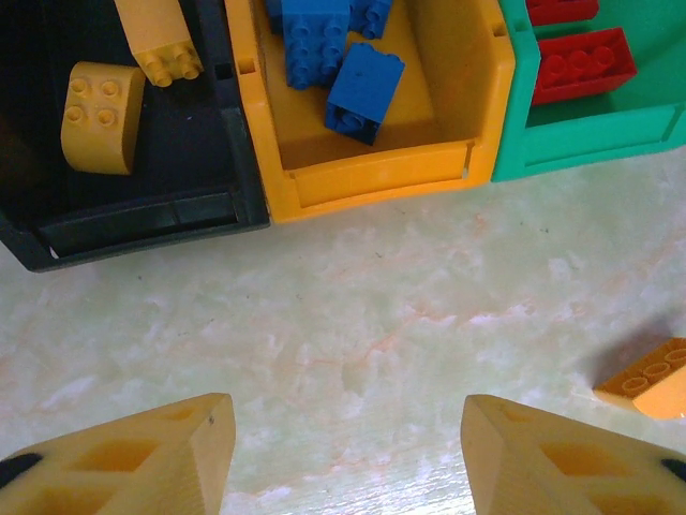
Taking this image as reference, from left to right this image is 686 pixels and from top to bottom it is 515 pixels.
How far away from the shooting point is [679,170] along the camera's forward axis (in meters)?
0.27

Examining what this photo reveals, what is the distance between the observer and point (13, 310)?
0.751 feet

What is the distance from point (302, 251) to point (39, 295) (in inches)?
5.82

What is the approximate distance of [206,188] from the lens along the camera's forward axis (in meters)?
0.20

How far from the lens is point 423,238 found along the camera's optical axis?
253 mm

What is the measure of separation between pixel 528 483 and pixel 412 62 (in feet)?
0.84

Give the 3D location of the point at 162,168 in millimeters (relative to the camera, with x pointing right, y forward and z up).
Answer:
(-105, 243, 51)

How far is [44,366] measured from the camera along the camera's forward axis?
0.23 meters

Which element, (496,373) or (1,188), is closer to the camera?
(1,188)

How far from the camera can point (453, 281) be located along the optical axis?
252 mm

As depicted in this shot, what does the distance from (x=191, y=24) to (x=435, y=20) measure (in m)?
0.15

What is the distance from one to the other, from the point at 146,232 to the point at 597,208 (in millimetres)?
266

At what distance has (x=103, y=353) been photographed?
23.0 cm

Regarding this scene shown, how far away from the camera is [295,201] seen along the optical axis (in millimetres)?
209

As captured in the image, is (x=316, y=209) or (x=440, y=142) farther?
(x=440, y=142)

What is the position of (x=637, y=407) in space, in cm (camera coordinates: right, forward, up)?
(15.7, 22.2, -8.0)

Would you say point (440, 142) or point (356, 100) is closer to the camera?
point (356, 100)

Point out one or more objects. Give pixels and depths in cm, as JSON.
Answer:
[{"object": "orange brick", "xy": [649, 378], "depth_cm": 23.1}, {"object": "bare table", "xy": [354, 323], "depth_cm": 24.4}]
